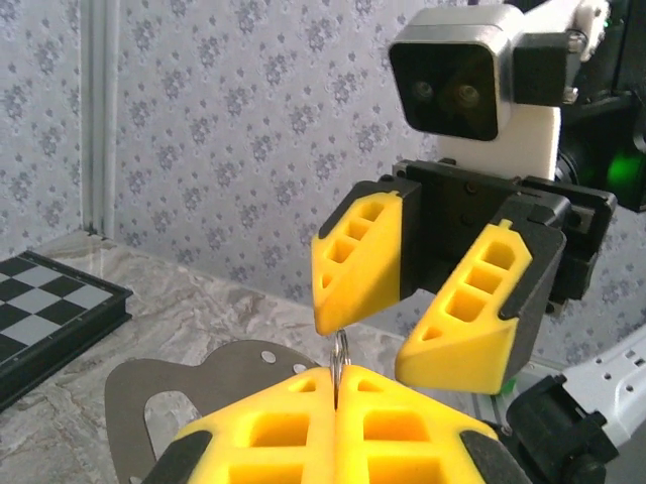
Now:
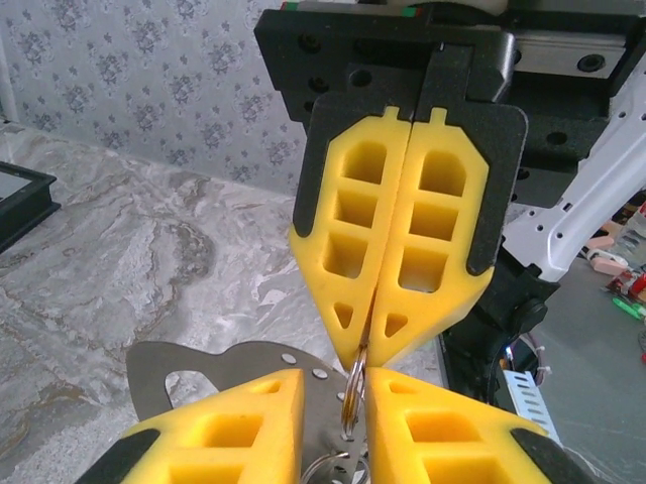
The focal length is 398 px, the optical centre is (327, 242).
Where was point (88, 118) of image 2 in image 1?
[168, 237]
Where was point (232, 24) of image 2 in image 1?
[297, 165]
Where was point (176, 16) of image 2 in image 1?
[251, 159]
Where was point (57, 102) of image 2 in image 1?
[146, 223]
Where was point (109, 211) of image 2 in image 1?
[171, 323]
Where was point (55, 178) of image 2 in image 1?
[131, 293]
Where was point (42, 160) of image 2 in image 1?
[125, 274]
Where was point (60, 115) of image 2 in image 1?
[146, 234]
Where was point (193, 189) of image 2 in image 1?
[248, 305]
